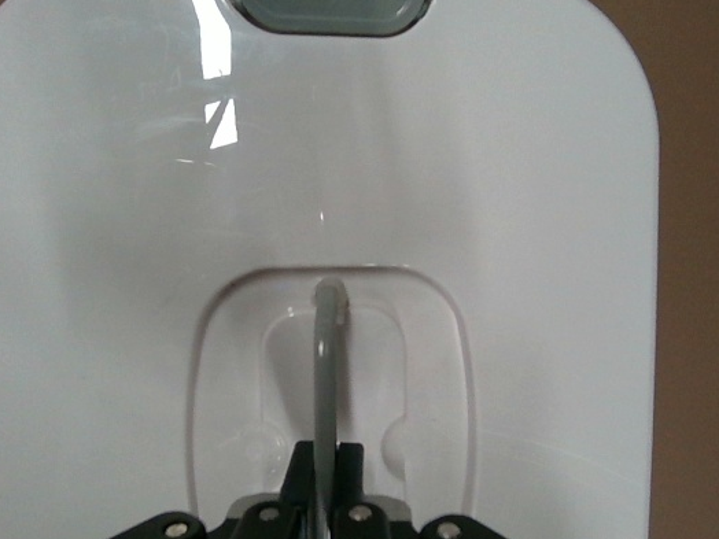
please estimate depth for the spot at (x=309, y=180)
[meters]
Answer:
0.172 meters.
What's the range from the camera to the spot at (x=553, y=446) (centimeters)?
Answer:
17.3 centimeters.
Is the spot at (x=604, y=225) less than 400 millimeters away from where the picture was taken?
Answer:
Yes.
